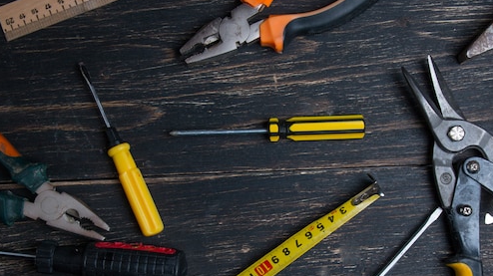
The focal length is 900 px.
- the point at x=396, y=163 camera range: 668 mm
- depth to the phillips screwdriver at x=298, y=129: 647 mm
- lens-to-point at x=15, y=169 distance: 642 mm
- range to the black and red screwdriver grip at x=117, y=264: 638 mm
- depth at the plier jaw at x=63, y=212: 646 mm
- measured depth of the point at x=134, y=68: 663 mm
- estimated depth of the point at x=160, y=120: 664 mm
